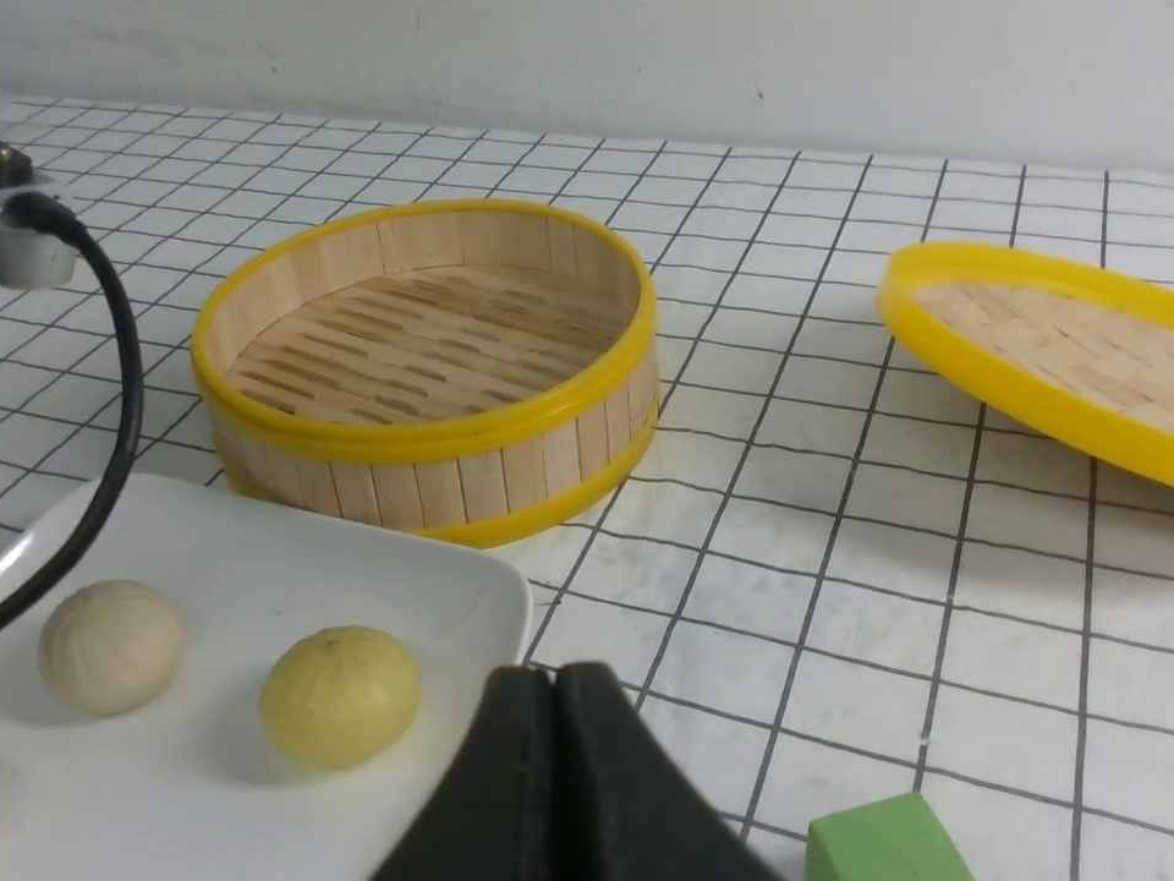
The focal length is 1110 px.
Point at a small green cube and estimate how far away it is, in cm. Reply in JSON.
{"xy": [884, 837], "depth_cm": 31.9}
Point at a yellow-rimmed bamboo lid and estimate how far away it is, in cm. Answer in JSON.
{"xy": [1080, 356], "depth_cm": 51.7}
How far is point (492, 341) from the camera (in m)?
0.569
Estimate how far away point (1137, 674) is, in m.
0.399
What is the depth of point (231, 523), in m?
0.493
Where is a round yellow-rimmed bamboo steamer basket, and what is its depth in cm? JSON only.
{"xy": [433, 368], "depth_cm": 54.8}
